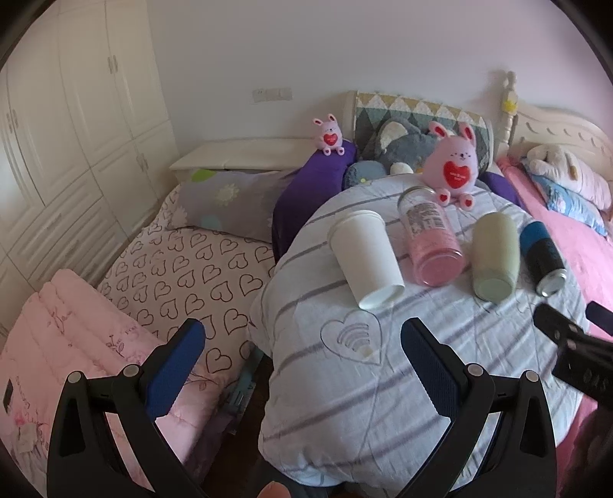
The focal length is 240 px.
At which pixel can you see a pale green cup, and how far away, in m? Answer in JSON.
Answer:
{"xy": [494, 256], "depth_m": 0.212}

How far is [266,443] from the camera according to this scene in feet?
0.779

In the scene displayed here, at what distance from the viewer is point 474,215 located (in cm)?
34.7

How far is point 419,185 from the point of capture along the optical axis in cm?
41.9

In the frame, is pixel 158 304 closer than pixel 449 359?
No

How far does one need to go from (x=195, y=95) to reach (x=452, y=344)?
1.852 m

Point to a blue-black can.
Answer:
(541, 258)

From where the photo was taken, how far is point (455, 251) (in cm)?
22.1

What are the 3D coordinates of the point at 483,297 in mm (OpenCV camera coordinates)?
(228, 56, 227)

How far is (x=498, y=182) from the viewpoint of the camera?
27.35 inches

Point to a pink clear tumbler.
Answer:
(431,239)

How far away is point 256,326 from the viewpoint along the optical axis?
0.391 meters

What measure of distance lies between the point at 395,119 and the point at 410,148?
0.555 ft

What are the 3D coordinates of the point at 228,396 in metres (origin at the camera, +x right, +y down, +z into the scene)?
(-0.220, 0.439, 0.597)

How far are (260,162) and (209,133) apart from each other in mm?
717

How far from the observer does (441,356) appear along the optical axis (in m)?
0.072

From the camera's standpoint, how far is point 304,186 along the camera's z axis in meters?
0.707

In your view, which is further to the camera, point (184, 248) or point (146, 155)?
point (146, 155)

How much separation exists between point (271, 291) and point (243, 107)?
1.411 m

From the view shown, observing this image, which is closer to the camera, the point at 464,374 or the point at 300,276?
the point at 464,374

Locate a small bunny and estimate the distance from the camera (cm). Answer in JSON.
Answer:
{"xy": [330, 136], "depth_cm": 84.1}

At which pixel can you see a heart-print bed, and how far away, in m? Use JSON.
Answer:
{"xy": [183, 268], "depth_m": 0.909}

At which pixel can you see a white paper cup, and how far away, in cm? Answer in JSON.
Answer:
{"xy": [363, 256], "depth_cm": 23.2}
